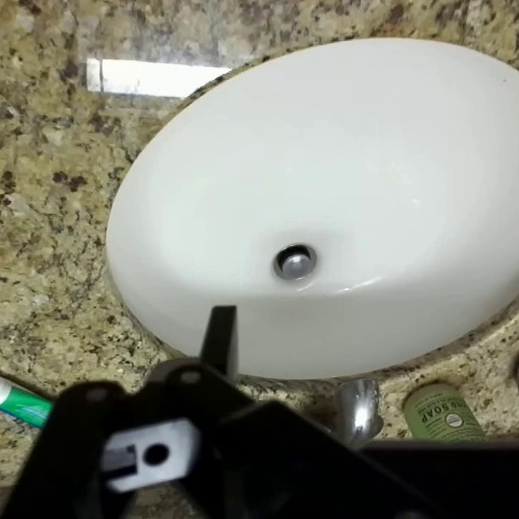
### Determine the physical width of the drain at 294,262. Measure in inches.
That'd be about 1.4 in.

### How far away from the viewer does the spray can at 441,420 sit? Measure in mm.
534 mm.

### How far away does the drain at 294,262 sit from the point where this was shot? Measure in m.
Approximately 0.429 m.

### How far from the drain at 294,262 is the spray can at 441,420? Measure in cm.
24.3 cm

